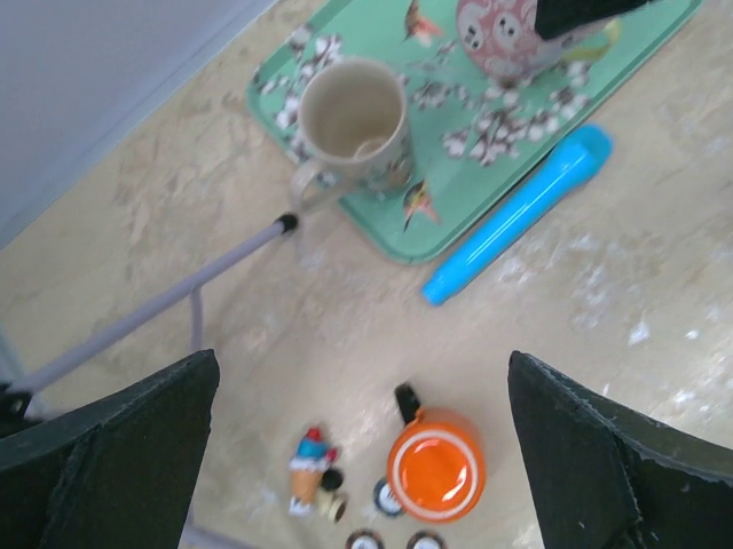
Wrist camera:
**Question:** In a sideways sweep starting at the far right edge of the camera view, does the gripper line up with the orange mug near (436, 462) before or after its current spot?
**Answer:** before

**Question:** In image coordinates where x increases rightward, what sign, positive or negative, does the horizontal displacement from the orange mug near (436, 462) to the ice-cream toy near (315, 494) have?
**Answer:** negative

**Question:** If a tool sits on the right side of the ice-cream toy near (315, 494) in the camera's view and pushes it sideways, will the ice-cream toy near (315, 494) move away from the gripper?
**Answer:** yes

